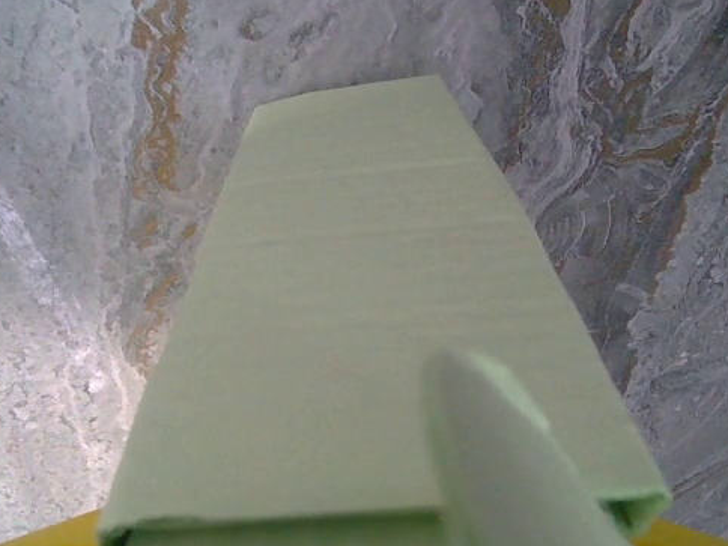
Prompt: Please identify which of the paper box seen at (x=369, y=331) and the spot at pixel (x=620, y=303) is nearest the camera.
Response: The paper box seen at (x=369, y=331).

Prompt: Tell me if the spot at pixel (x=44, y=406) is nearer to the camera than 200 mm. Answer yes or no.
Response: Yes.

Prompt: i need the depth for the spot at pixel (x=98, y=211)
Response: 128 mm.

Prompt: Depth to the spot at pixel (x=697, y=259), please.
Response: 169 mm.

